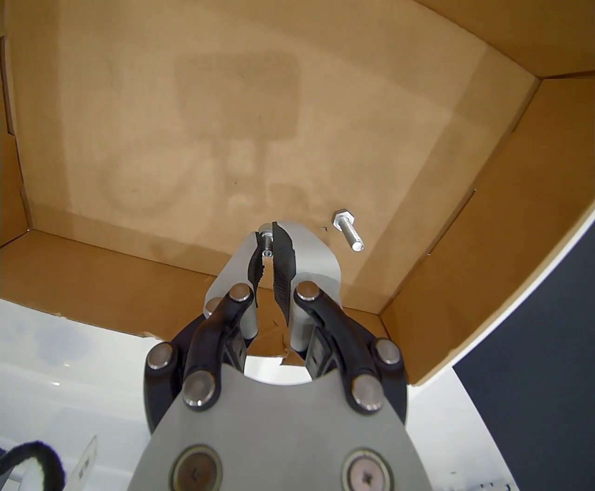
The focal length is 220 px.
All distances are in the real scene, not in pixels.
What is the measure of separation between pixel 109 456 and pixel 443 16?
0.640 m

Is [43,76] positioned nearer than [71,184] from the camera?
Yes

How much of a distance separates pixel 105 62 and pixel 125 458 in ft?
1.780

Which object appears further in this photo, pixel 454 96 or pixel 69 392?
pixel 69 392

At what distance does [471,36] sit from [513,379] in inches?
36.76

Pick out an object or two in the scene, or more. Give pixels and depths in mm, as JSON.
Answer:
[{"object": "small bolt", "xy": [267, 241], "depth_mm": 126}]

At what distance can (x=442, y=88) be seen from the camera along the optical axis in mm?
117

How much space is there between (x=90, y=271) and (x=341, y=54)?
20.5 centimetres

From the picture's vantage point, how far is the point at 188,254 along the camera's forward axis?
0.568ft

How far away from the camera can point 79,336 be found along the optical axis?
0.232m

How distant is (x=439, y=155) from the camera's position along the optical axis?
0.135 m

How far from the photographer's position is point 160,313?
0.143 metres

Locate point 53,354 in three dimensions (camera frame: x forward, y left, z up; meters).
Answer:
(0.253, 0.277, -0.139)

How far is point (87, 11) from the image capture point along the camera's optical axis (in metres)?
0.101

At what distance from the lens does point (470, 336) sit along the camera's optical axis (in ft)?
0.402

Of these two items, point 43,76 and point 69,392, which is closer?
point 43,76

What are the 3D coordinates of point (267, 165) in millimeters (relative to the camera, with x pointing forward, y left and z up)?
(141, 11, 45)

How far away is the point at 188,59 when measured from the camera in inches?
4.47
